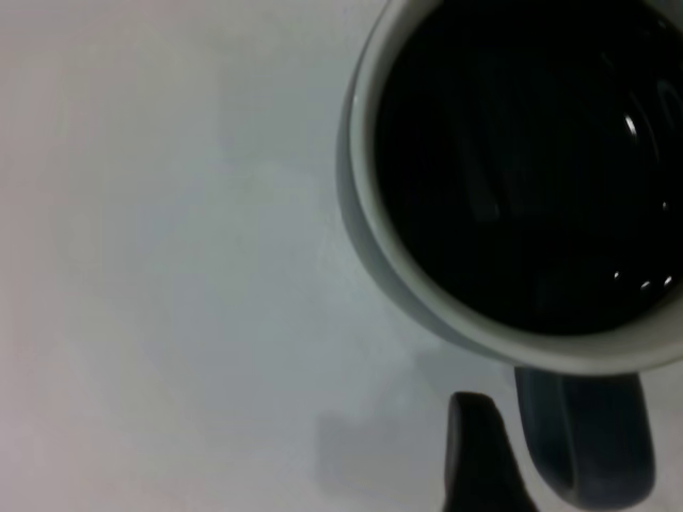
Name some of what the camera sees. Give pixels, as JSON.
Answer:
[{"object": "cup", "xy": [427, 310]}]

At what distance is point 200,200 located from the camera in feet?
0.693

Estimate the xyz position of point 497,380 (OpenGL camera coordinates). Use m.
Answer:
(0.052, -0.038, -0.207)

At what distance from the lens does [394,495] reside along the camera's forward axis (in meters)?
0.211

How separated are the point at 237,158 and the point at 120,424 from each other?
0.314ft

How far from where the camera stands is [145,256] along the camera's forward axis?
0.213 m

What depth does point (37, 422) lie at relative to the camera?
21.7cm

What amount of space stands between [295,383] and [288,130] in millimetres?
82

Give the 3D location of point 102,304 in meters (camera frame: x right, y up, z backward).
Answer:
(-0.076, -0.014, -0.215)

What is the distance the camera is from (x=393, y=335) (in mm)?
209

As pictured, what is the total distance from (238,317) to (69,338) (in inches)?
2.22

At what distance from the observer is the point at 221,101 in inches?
8.25

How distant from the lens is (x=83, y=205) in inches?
8.42

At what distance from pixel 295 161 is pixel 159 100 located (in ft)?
0.158

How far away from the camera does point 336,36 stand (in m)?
0.206
